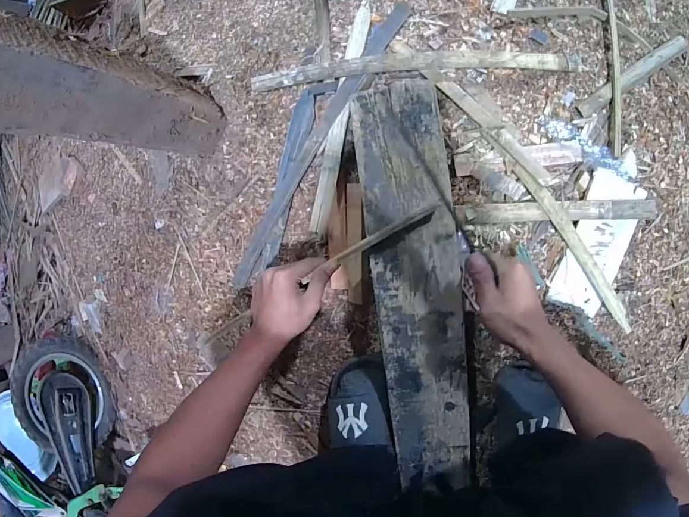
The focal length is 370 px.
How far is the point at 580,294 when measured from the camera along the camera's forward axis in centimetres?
43.4

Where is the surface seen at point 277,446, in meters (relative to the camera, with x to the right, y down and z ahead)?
(-0.141, 0.378, 0.665)

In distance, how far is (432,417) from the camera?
481mm

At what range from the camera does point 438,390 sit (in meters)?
0.47

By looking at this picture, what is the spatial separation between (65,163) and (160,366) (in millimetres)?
623

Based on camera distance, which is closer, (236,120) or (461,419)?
(461,419)

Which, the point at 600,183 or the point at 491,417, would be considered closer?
the point at 600,183

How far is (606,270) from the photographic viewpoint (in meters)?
0.41

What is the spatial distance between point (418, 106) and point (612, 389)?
1.340 feet

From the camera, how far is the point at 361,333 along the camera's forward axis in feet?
1.87

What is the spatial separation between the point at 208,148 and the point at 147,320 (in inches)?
17.59

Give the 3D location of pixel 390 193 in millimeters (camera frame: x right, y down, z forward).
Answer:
(57, -82, 452)

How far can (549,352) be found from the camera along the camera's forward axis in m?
0.34

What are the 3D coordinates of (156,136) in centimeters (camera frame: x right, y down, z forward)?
(-25.8, -16.3, 43.0)

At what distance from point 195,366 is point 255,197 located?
0.38 meters

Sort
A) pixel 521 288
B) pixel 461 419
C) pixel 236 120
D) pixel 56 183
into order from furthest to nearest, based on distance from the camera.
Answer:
pixel 56 183 > pixel 236 120 > pixel 461 419 > pixel 521 288

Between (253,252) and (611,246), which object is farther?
(253,252)

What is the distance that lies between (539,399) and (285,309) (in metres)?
0.39

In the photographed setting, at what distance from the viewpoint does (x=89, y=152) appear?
74.0 centimetres

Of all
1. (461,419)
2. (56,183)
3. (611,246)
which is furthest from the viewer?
(56,183)

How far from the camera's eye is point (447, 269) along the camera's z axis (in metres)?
0.45

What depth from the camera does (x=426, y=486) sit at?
49.4cm

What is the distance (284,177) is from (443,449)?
0.47m
